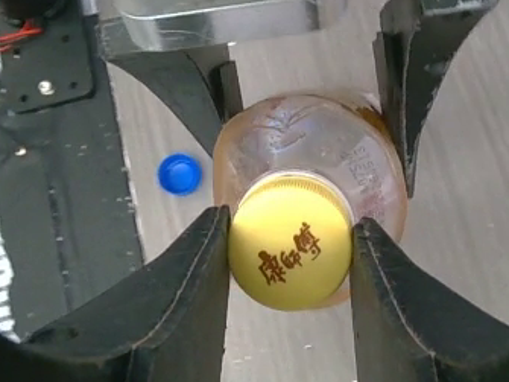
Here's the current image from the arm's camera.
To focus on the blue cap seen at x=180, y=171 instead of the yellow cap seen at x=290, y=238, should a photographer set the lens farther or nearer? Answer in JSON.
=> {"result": "farther"}
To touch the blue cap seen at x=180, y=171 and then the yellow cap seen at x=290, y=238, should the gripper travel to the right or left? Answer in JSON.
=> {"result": "right"}
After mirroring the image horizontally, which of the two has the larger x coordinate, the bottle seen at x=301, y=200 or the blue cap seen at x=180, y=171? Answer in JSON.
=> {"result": "the blue cap"}
